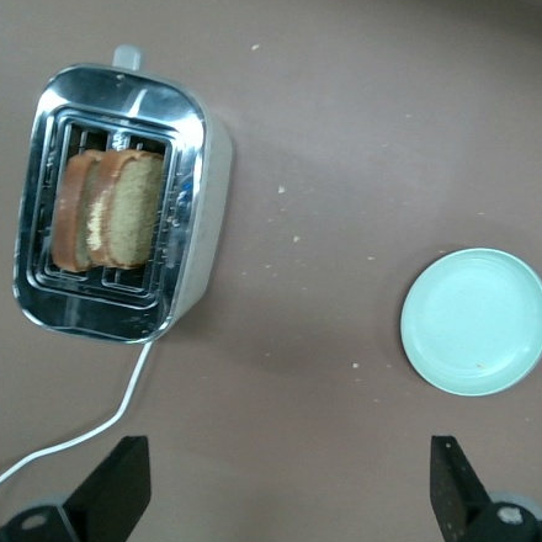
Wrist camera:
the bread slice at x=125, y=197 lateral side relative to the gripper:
left
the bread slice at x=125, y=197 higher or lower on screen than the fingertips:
higher
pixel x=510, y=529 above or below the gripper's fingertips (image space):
below
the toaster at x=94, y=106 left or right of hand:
left
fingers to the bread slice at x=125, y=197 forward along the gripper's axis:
25.0 cm
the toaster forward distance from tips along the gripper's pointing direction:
26.6 cm
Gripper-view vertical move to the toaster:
up
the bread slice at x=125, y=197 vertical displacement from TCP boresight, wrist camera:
up 9.8 cm
